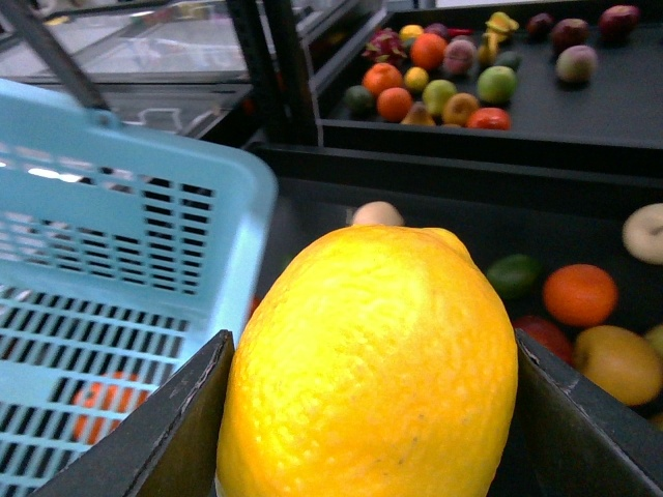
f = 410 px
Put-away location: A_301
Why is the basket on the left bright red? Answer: It's light blue, not red.
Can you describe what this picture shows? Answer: A gripper holds a shiny yellow-orange item near a light blue basket, with assorted fruit and vegetable-like items spread on dark surfaces behind it.
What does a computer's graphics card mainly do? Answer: It processes and produces the images shown on the screen.
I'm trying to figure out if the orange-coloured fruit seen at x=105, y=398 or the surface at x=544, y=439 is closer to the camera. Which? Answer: surface at x=544, y=439
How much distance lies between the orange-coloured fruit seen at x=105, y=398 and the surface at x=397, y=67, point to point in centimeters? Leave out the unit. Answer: 110.1
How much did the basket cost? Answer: I can't tell the basket's price from the photo.
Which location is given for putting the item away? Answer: The location given is A_301.
